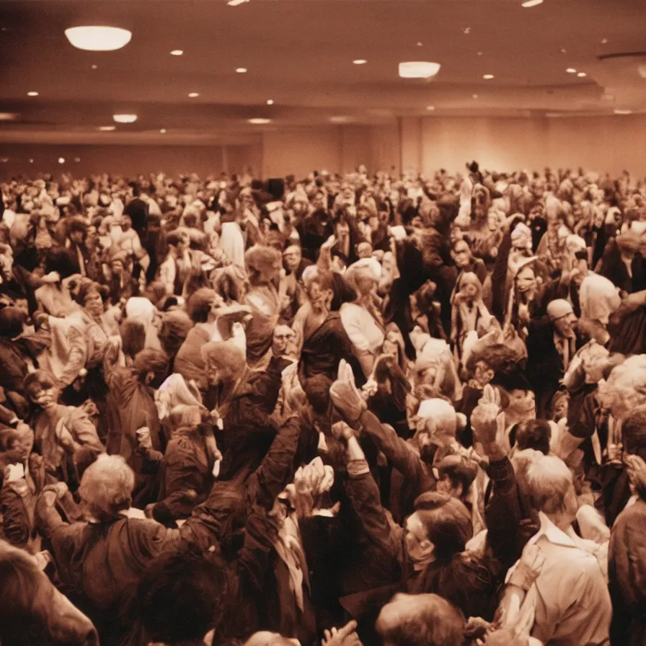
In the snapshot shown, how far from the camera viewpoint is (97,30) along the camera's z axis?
21.6ft

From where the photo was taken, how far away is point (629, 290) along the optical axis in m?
6.68

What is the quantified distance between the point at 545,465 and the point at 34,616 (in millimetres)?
1620

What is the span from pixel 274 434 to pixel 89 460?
0.71 metres

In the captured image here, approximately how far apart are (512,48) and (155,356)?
4.82m

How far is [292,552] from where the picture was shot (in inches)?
118

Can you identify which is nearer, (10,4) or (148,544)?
(148,544)

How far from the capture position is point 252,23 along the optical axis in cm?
629

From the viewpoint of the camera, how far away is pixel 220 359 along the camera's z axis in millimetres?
3816

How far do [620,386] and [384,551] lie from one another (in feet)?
4.11

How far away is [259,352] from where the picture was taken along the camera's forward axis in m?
4.73

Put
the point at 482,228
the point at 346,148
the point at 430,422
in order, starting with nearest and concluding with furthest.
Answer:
the point at 430,422, the point at 482,228, the point at 346,148

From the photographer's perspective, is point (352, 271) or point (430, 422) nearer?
point (430, 422)

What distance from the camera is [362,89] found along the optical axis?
31.8 ft

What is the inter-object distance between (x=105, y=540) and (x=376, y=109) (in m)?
9.23

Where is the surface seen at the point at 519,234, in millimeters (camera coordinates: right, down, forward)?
(1263, -568, 6039)

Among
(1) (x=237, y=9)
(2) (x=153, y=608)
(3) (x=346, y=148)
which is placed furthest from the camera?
(3) (x=346, y=148)

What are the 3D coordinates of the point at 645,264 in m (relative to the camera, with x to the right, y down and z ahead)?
(2.03, -0.36, 5.90)

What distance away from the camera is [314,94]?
1002 cm

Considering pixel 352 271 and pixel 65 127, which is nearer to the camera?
pixel 352 271

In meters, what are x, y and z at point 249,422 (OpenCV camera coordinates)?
(-0.26, 0.35, 3.34)

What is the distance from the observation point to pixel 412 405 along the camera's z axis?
4.07 meters

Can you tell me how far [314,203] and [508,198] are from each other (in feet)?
6.80
